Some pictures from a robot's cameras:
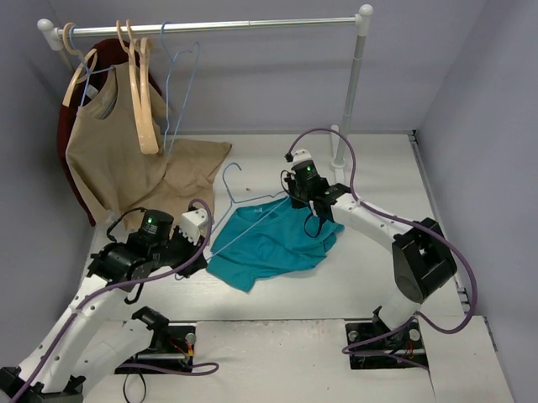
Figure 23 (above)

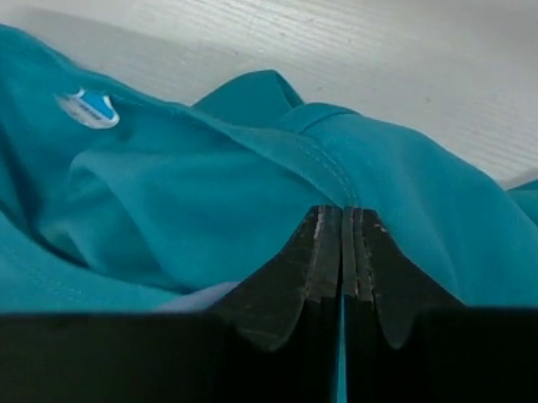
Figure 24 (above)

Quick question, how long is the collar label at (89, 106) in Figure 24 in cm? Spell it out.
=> three centimetres
